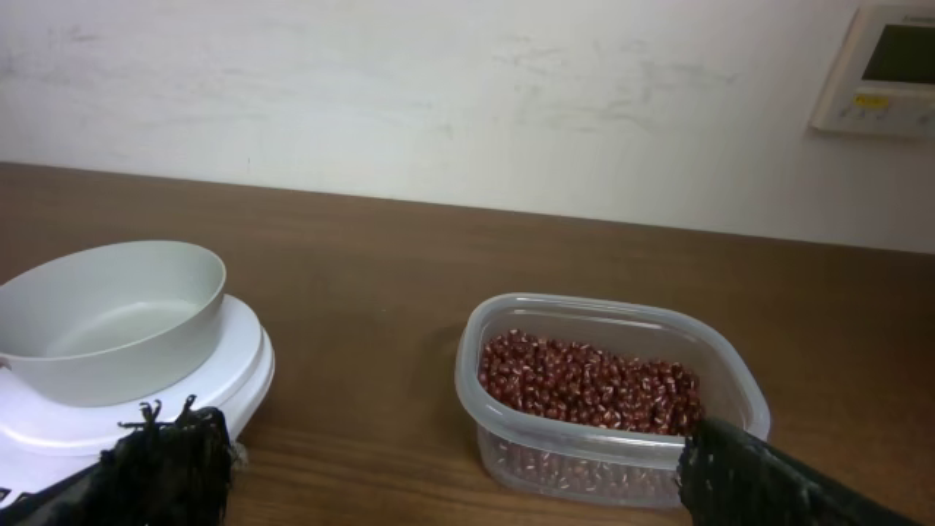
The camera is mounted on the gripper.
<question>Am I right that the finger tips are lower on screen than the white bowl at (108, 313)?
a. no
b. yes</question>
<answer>b</answer>
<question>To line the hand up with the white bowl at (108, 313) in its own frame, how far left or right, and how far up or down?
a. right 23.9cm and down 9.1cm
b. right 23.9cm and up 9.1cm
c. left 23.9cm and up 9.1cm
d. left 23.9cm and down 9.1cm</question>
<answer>d</answer>
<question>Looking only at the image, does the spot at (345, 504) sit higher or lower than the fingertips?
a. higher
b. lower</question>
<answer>b</answer>
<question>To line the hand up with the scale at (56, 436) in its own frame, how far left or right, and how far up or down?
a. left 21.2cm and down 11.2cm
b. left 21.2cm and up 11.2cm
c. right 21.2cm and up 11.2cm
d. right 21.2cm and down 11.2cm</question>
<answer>a</answer>
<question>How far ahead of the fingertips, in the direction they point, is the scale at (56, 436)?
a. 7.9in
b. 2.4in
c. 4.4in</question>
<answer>c</answer>
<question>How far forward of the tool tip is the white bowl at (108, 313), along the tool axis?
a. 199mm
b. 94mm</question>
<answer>a</answer>
